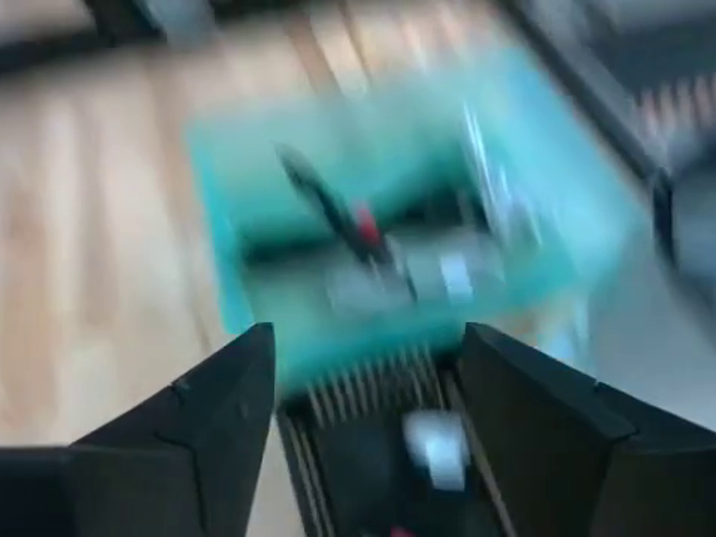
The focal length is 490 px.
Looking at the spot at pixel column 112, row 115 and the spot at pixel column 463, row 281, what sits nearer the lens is the spot at pixel column 463, row 281.
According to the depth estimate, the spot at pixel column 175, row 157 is 39.1 cm from the camera.
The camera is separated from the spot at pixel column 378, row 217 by 35.6 cm.
